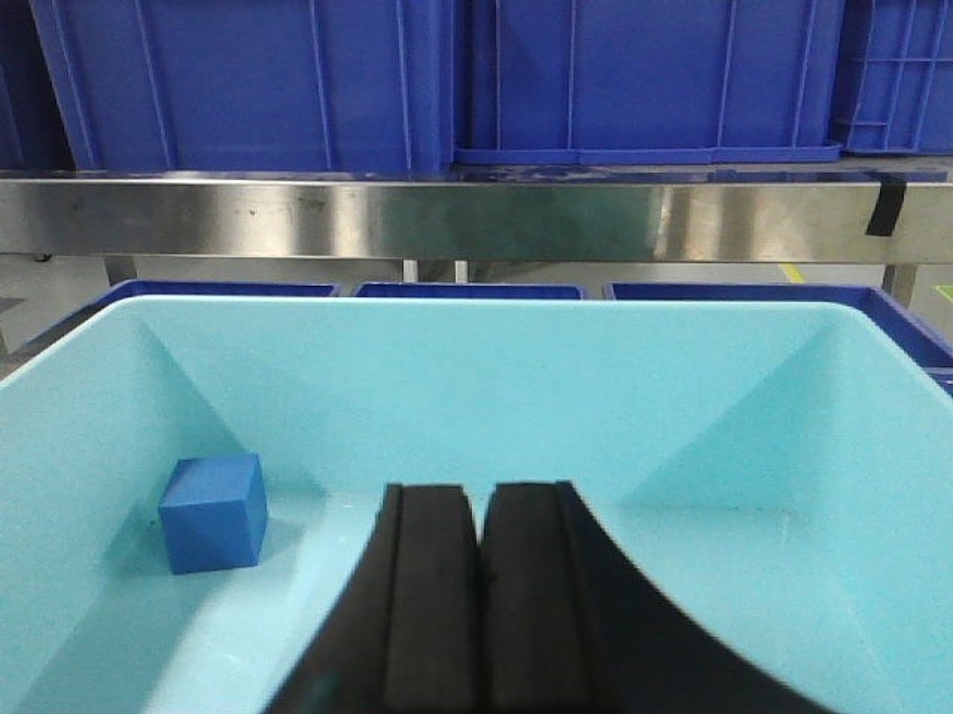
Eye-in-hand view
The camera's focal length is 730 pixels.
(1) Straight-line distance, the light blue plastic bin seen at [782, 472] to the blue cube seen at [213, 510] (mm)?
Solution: 249
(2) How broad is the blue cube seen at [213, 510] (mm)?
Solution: 43
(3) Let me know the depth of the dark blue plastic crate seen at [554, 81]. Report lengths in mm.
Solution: 668
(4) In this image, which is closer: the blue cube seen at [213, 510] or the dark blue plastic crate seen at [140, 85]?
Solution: blue cube
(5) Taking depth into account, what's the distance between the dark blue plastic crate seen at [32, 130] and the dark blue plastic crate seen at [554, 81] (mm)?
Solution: 456
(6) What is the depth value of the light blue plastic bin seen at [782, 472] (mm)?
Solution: 336
